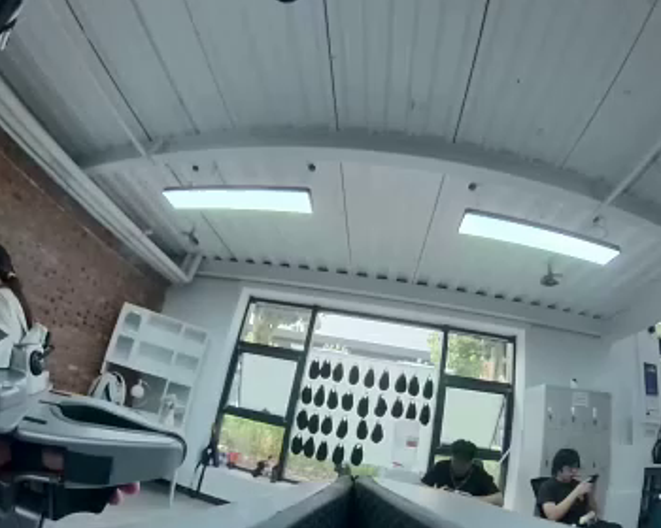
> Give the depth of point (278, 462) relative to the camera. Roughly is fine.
~2.6 m
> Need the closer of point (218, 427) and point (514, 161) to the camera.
point (514, 161)
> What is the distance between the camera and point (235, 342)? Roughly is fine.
~3.5 m
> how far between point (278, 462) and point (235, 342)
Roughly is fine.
~1.6 m
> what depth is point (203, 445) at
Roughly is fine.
~2.7 m
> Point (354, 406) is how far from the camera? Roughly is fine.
~3.0 m
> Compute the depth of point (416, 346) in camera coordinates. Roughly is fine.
~3.3 m
